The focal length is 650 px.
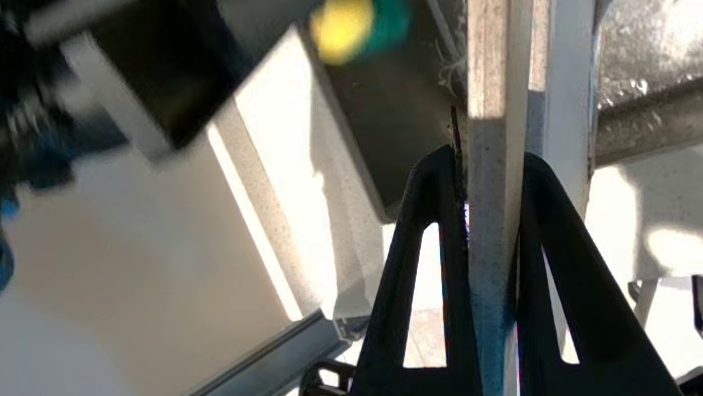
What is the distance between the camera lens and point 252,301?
0.89 m

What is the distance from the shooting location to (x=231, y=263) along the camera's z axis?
889mm

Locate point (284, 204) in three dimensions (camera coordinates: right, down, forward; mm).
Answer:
(-88, 8, 876)

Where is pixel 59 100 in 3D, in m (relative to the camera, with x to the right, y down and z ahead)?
(-0.117, -0.040, 0.269)

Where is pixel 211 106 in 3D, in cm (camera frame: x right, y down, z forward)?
(-5.4, -3.6, 25.5)

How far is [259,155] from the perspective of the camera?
0.89m

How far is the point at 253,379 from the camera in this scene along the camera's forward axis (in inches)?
32.61

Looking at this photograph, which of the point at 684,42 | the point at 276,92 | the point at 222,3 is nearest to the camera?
the point at 222,3

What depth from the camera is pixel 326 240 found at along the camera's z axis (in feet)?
2.68

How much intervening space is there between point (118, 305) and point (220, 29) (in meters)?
0.60

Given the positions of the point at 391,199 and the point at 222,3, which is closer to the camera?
the point at 222,3

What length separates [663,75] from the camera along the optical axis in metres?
0.65

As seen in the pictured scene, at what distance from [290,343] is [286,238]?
14.0cm

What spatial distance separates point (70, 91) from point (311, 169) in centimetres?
56.3

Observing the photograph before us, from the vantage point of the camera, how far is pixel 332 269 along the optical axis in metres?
0.82

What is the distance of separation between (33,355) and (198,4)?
1.926ft

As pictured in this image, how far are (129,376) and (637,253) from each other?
57.6 cm

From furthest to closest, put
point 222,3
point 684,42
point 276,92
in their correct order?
point 276,92 > point 684,42 > point 222,3

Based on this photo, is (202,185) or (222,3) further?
(202,185)

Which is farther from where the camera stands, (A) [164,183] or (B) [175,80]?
(A) [164,183]

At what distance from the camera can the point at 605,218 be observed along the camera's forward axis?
505mm

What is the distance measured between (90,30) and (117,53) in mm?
12

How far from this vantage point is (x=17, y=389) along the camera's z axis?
69.0cm
